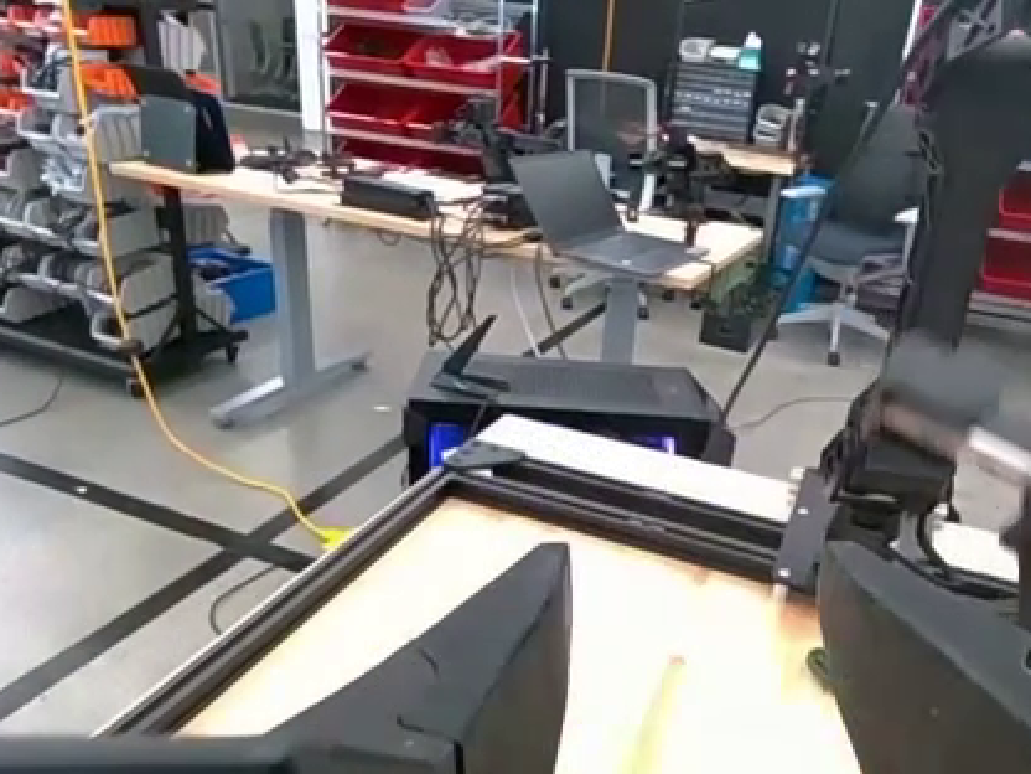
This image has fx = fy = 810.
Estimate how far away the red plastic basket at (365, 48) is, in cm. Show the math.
True size ~ 52.2 cm
Edge pixels: (325, 44), (404, 52)
Size in pixels = sqrt((404 - 325)**2 + (52 - 44)**2) = 79 px
Distance = focal length * true size / size in pixels = 810 * 52.2 / 79 = 535.2 cm
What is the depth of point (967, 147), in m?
0.492
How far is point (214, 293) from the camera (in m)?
3.053
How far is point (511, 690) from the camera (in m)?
0.071
